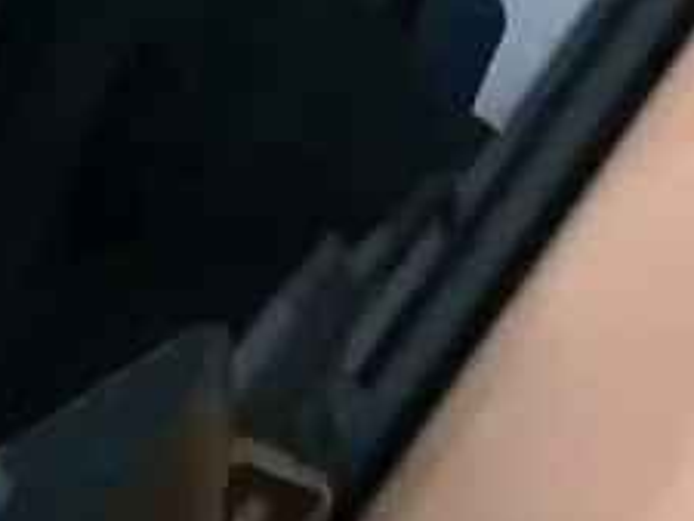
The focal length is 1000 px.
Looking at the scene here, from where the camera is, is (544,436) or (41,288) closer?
(544,436)

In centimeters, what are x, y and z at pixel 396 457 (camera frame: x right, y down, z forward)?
(1.1, 4.3, 22.4)

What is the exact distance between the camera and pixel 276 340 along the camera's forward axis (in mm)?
192

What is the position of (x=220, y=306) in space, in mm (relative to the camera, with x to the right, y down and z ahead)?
(-53, 19, 431)

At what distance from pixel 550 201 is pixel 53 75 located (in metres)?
0.31

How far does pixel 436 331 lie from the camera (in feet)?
0.73

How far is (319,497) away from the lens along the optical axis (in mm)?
207

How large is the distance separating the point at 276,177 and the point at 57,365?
0.404 ft

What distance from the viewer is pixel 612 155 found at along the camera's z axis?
22.9cm

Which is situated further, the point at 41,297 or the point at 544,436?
the point at 41,297

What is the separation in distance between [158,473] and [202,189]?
1.214 ft

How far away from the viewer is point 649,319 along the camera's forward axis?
0.21 meters

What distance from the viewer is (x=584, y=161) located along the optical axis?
0.753ft

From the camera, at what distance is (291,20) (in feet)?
1.59

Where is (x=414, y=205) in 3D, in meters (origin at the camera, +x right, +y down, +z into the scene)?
(0.015, -0.012, 0.218)

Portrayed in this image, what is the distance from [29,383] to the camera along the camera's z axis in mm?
440

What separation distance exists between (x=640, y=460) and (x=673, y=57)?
0.310 ft

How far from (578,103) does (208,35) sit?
0.28 metres

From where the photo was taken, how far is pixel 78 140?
460mm

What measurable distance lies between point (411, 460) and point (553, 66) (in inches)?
3.83
